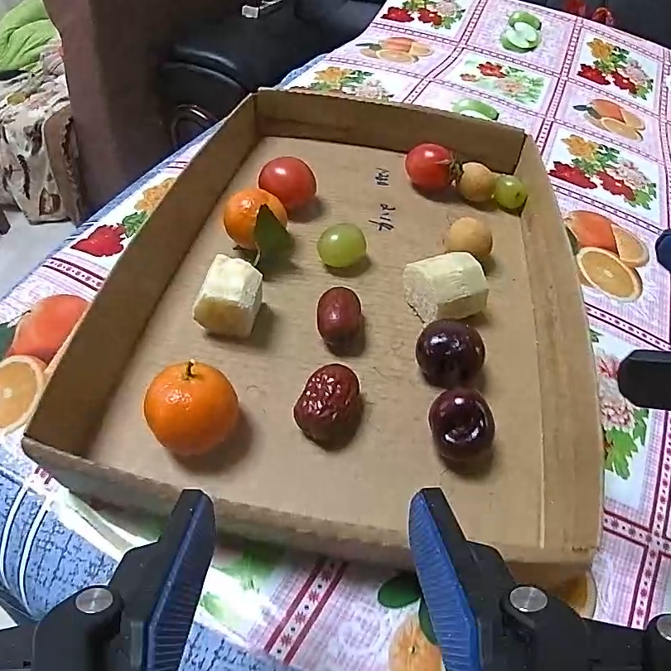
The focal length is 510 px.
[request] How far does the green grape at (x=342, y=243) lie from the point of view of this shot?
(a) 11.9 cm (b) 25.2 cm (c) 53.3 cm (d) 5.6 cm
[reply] (b) 25.2 cm
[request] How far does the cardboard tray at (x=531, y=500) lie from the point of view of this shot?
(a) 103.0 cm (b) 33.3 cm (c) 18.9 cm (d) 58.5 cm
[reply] (c) 18.9 cm
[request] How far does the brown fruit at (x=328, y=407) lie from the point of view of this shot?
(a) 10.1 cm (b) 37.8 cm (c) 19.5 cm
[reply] (c) 19.5 cm
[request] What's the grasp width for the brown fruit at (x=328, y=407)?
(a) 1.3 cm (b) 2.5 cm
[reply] (b) 2.5 cm
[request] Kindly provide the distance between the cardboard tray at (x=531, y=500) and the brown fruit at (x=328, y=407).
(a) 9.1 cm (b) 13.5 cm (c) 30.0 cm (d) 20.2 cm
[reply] (a) 9.1 cm
